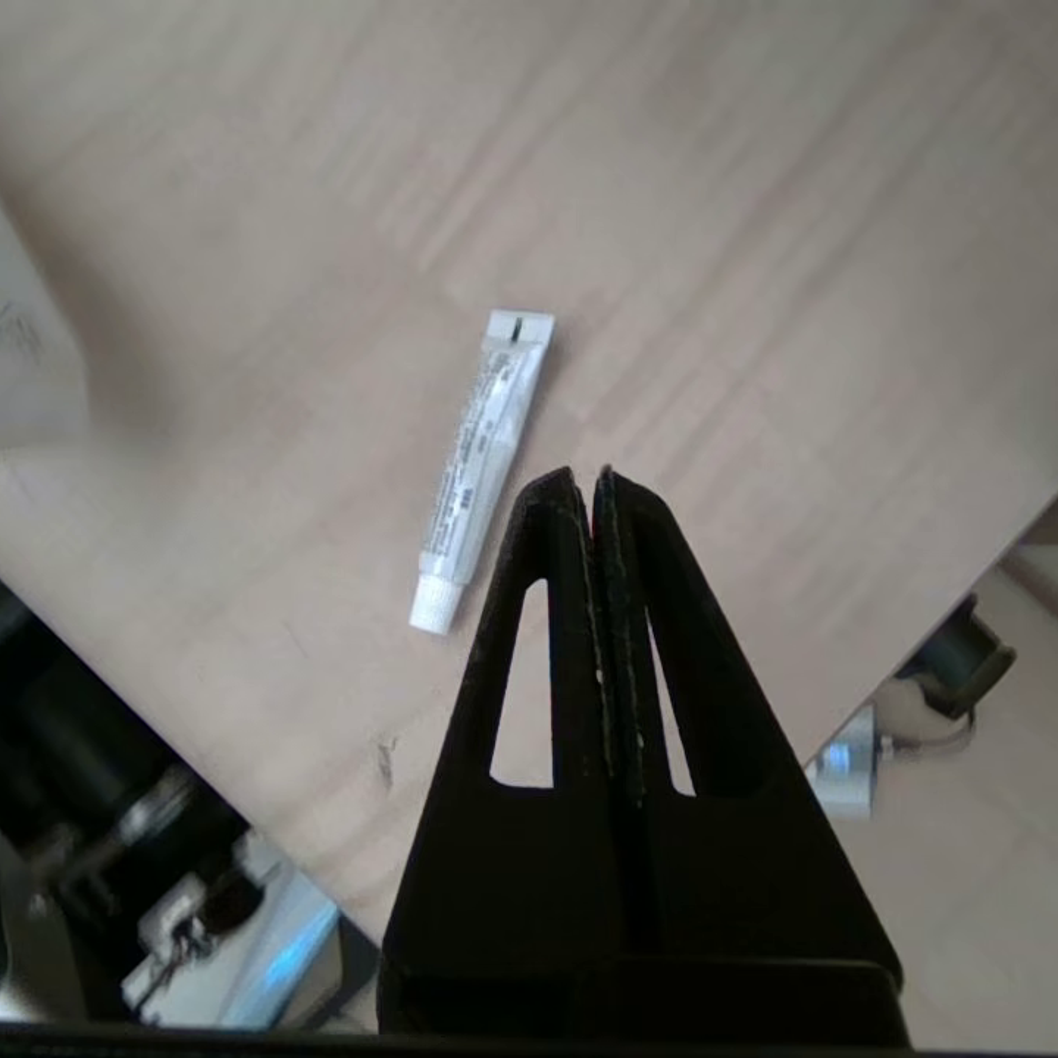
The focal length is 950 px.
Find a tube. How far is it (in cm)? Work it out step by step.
Pixel: (517, 335)
Edge pixels: (428, 630), (524, 314)
Apparent size = sqrt((524 - 428)**2 + (630 - 314)**2) = 330 px
True size ~ 7.4 cm
Depth = focal length * true size / apparent size = 950 * 7.4 / 330 = 21.3 cm
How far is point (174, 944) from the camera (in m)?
0.490
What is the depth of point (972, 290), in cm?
21.4
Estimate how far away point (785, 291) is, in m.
0.217
